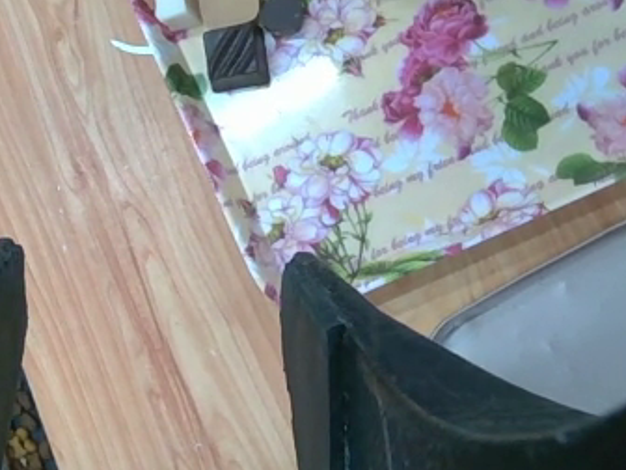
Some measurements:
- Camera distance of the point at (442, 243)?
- 0.337m.
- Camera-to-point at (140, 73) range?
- 0.365m.
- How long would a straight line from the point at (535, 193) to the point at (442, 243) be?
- 0.042m.
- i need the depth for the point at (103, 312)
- 0.356m.
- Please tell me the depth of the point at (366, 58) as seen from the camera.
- 0.350m.
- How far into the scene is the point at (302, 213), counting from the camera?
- 0.348m.
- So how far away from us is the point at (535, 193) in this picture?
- 0.337m.
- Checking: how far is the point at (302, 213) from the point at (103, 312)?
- 0.100m.
